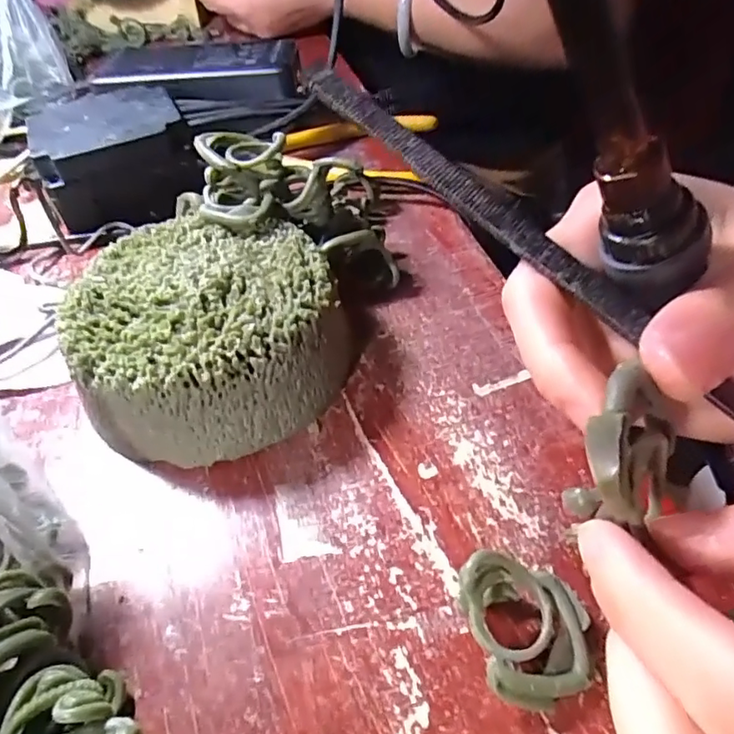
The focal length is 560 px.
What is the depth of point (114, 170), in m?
0.297
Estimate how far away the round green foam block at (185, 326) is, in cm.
22.1
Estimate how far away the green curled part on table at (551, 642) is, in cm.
14.8
